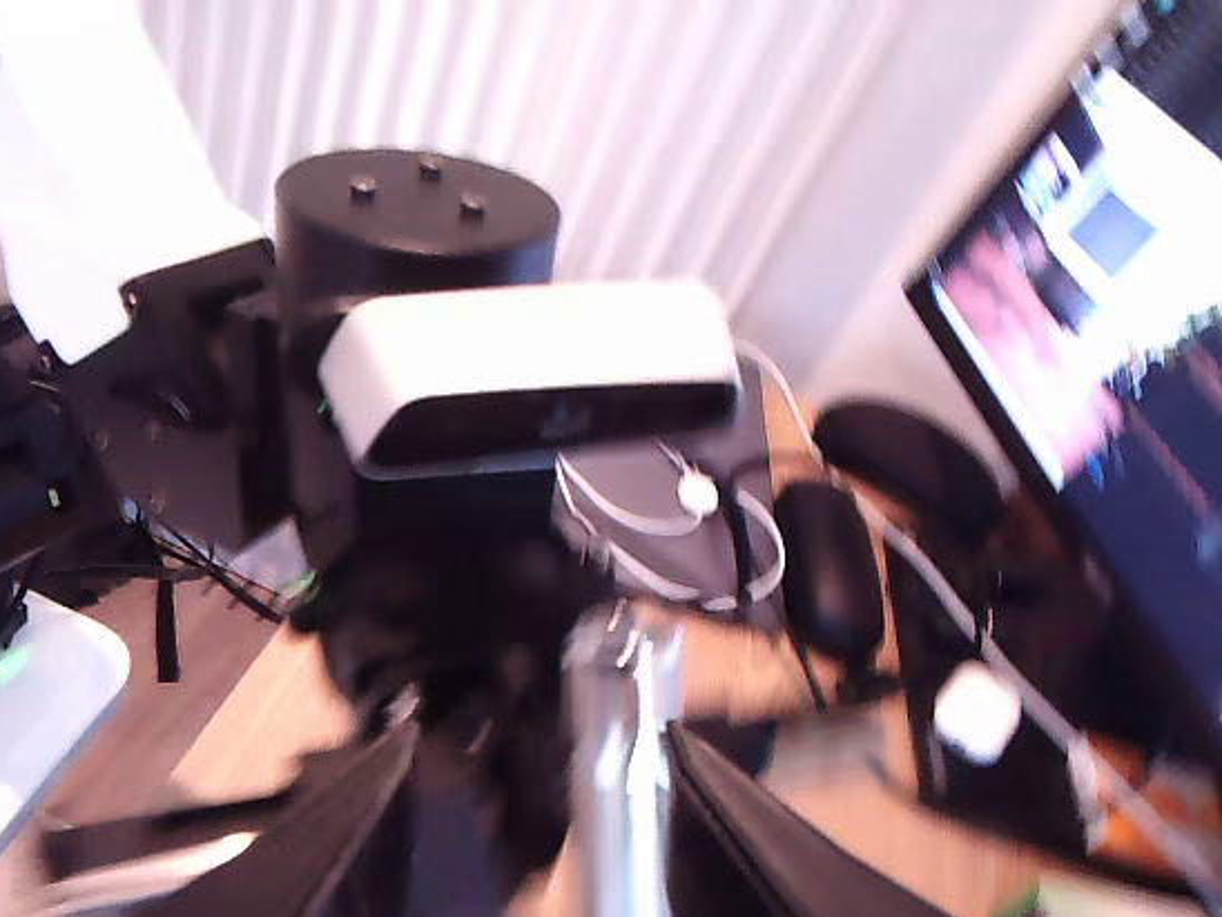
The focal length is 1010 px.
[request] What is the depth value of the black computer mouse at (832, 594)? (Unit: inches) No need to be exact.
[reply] 27
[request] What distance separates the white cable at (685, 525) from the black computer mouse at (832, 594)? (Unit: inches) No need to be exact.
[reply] 5
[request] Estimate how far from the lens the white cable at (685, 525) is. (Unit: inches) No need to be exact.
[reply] 29
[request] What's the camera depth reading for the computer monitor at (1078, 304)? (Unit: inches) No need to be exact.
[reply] 28
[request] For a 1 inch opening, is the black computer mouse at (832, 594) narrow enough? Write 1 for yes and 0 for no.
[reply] 0
